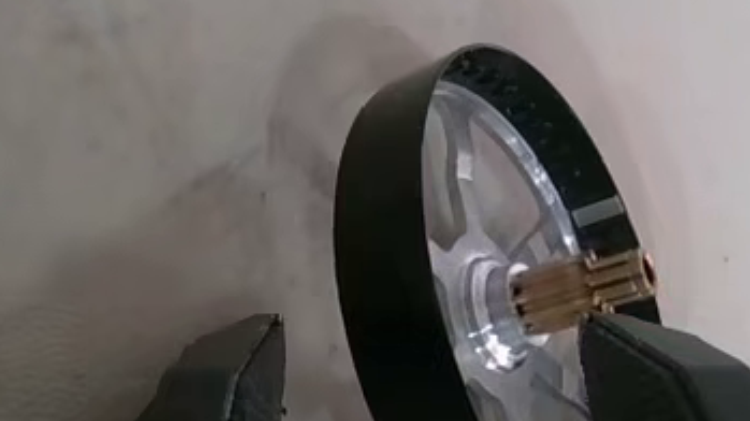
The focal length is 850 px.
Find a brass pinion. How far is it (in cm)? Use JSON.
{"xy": [579, 286], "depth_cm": 15.4}
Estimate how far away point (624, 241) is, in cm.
17.4
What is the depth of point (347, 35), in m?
0.142
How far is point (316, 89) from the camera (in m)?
0.132
